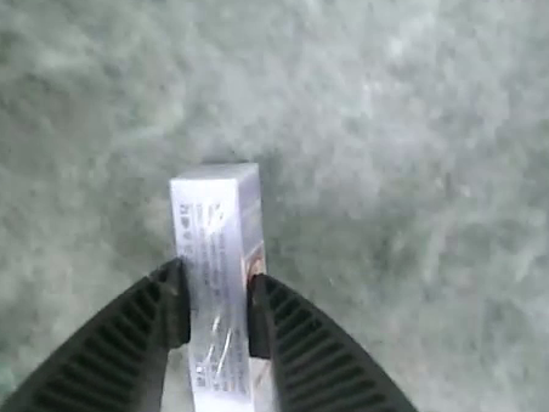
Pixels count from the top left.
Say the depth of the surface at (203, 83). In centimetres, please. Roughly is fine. The camera is 12 centimetres from the surface at (203, 83).
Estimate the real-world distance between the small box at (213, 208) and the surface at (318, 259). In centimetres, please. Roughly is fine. About 3 centimetres.
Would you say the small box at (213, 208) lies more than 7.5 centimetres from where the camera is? yes
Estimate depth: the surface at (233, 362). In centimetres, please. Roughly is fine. The depth is 12 centimetres.
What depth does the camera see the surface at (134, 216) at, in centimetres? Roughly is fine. About 13 centimetres.
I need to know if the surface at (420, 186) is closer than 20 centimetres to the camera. yes
